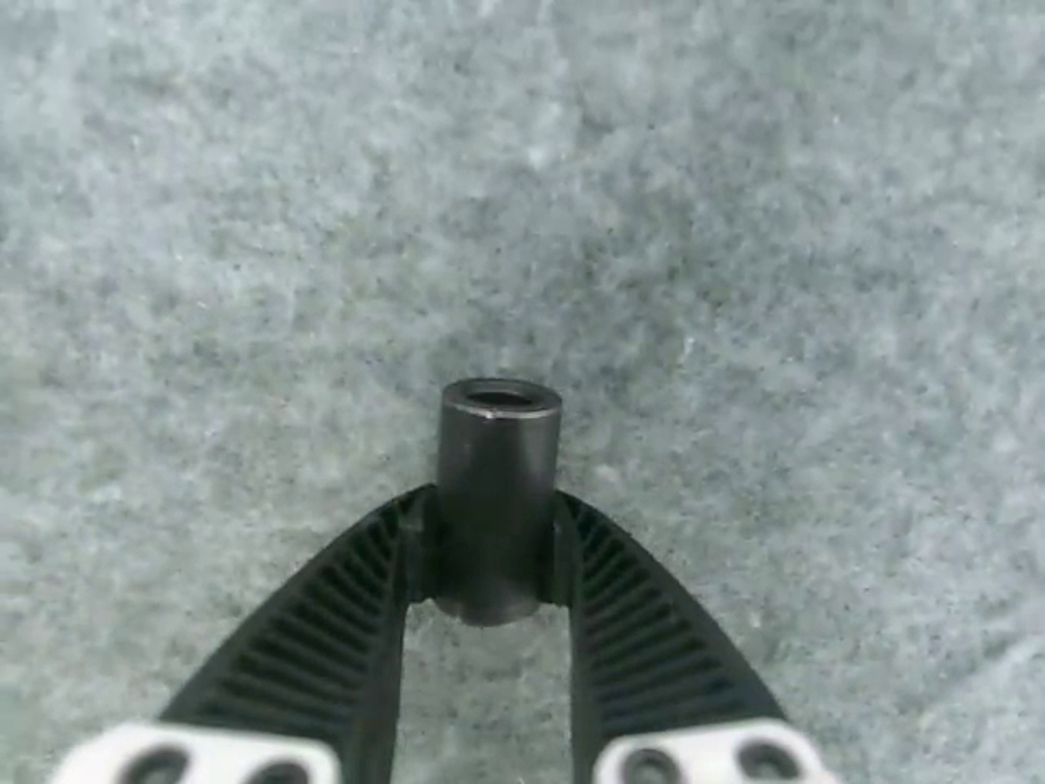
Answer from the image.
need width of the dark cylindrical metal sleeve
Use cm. 2
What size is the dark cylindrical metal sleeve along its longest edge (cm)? 4
